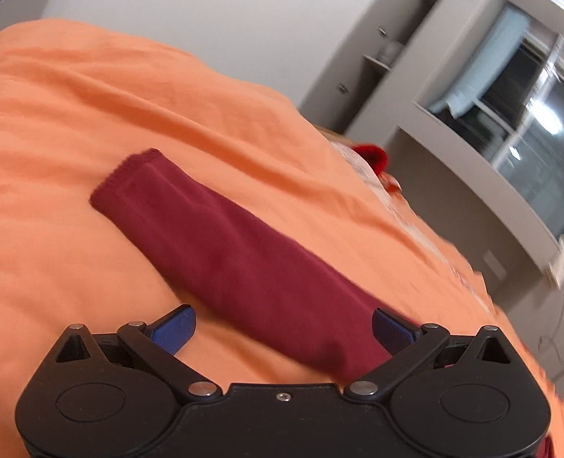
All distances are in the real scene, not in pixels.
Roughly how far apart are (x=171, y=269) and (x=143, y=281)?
21 millimetres

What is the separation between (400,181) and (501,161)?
0.888 m

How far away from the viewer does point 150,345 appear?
0.074 metres

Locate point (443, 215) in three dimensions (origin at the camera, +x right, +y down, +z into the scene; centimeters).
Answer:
(120.2, -11.8, 180.7)

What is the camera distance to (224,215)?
21.2 centimetres

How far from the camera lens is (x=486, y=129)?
165.8 cm

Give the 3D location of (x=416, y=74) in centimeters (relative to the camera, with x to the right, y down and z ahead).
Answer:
(81.8, -96.7, 135.2)

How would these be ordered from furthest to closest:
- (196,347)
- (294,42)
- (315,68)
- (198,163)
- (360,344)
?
(315,68), (294,42), (198,163), (360,344), (196,347)

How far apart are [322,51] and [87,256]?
1.687 metres

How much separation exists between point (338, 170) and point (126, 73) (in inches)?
13.58

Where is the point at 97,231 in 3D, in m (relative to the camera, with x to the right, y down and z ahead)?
(-0.102, 0.000, 0.128)

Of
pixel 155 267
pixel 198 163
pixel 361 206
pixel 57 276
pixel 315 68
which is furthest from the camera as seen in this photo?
pixel 315 68

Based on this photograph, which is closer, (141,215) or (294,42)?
(141,215)

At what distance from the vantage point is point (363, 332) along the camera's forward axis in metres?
0.191

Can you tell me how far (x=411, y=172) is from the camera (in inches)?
75.26

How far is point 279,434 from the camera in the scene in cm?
4.6

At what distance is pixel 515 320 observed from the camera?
1.134 meters

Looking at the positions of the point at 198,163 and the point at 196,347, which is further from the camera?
the point at 198,163

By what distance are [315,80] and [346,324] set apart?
168.2cm

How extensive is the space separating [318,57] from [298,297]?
1.627m

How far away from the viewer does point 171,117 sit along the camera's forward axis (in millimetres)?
219

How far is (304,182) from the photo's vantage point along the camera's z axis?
0.330 m

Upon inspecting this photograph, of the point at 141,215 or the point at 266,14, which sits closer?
the point at 141,215
